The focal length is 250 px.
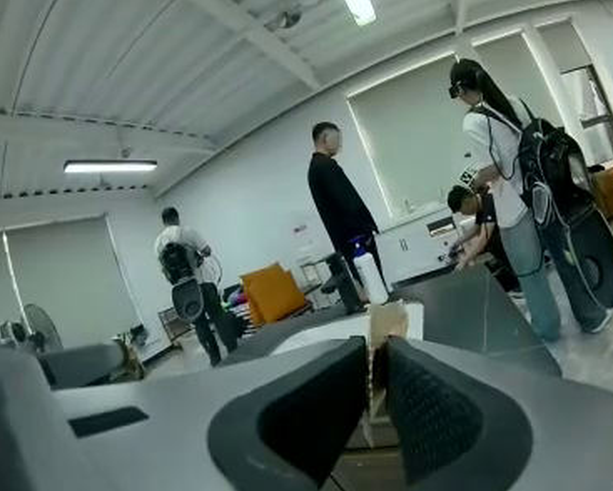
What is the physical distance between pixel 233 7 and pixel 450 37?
2643 mm

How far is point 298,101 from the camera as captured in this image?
3063 mm

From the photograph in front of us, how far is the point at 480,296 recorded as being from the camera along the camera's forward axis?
46.2 cm

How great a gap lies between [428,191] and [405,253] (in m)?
0.950

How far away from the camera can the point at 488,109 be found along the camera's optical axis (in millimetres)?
780

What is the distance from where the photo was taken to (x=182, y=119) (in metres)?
2.960

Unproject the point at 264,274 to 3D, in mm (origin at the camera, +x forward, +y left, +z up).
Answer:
(2431, 392, -274)

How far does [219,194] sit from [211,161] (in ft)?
1.909

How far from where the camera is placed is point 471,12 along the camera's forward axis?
1773 mm

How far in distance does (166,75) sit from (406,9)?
100.86 inches

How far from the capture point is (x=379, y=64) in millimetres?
2718

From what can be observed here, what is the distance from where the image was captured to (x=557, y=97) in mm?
1764

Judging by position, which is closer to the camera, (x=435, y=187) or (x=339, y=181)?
(x=339, y=181)

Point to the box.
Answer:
(386, 324)

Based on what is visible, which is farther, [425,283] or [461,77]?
[461,77]

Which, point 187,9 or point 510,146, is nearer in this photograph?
point 510,146

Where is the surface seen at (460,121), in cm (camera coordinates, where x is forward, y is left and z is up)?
(248.0, -184.3, 154.3)

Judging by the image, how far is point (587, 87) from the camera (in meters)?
1.543
